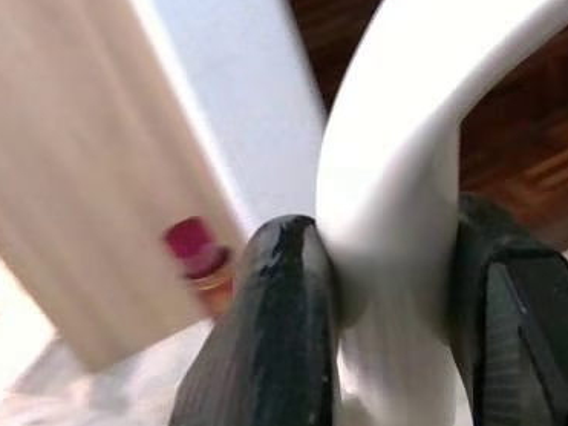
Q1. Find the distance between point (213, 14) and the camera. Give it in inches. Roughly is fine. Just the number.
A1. 28

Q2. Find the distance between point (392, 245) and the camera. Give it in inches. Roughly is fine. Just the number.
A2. 3

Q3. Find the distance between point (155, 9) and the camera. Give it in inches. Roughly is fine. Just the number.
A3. 27

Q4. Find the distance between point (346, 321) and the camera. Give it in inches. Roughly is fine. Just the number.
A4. 4

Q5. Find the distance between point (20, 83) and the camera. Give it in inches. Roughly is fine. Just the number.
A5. 43

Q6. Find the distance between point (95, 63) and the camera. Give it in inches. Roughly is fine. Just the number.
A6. 43

